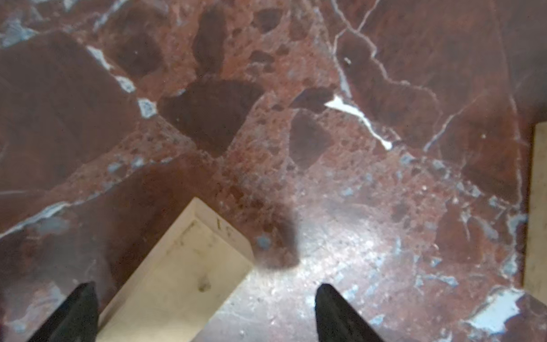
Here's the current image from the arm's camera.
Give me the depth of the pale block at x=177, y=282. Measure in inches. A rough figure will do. roughly 4 in
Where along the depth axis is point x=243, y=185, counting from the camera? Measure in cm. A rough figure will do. roughly 10 cm
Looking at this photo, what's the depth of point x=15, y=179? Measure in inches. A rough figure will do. roughly 3 in
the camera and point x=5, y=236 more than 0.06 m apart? yes
